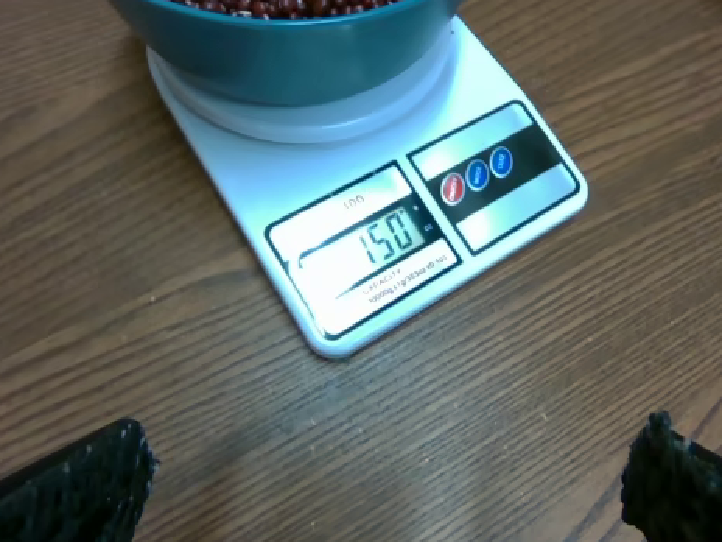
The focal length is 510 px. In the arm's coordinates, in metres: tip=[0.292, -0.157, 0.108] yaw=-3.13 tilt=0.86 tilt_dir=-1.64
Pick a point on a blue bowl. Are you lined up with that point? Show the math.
Blue bowl: at (274, 61)
Where the gripper would land, going straight down: (368, 466)
Offset right in the image ≈ -0.039 m
Offset up in the image ≈ 0.120 m
Image right, in the arm's axes = (cos(yaw), sin(yaw)) = (cos(-3.13), sin(-3.13)) = (-1.000, -0.012)
Image up, in the arm's axes = (-sin(yaw), cos(yaw)) = (0.012, -1.000)
Move = offset right × image right + offset up × image up = -0.039 × (-1.000, -0.012) + 0.120 × (0.012, -1.000) = (0.040, -0.120) m
New position = tip + move = (0.292, -0.157) + (0.040, -0.120) = (0.332, -0.277) m
Distance to move = √(0.040² + (-0.120)²) = 0.126 m
Lined up (within 0.02 m)? 0.126 ≥ 0.02, so no
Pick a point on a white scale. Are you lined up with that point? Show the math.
White scale: at (391, 186)
Where the gripper would land, going straight down: (368, 466)
Offset right in the image ≈ 0.005 m
Offset up in the image ≈ 0.116 m
Image right, in the arm's axes = (cos(yaw), sin(yaw)) = (cos(-3.13), sin(-3.13)) = (-1.000, -0.012)
Image up, in the arm's axes = (-sin(yaw), cos(yaw)) = (0.012, -1.000)
Move = offset right × image right + offset up × image up = 0.005 × (-1.000, -0.012) + 0.116 × (0.012, -1.000) = (-0.004, -0.116) m
New position = tip + move = (0.292, -0.157) + (-0.004, -0.116) = (0.288, -0.273) m
Distance to move = √((-0.004)² + (-0.116)²) = 0.116 m
Lined up (within 0.02 m)? 0.116 ≥ 0.02, so no
